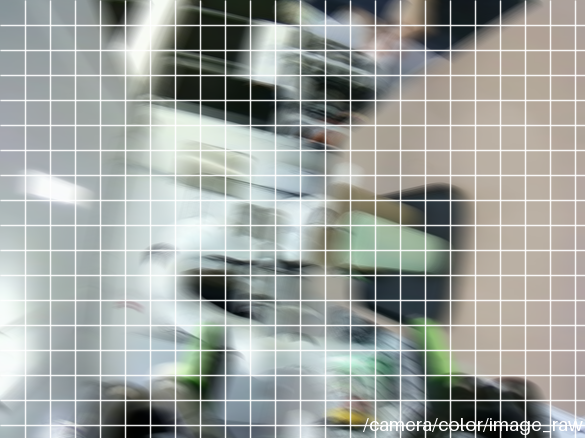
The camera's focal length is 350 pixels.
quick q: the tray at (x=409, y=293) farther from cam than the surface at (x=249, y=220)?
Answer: No.
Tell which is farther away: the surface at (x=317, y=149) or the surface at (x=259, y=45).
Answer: surface at (x=317, y=149)
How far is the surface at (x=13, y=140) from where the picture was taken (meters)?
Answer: 1.66
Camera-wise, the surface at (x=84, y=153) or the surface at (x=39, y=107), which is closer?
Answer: surface at (x=39, y=107)
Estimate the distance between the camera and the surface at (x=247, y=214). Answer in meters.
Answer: 4.40
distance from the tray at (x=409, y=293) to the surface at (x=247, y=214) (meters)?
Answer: 3.86
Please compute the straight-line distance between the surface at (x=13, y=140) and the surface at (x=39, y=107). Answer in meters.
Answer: 0.36
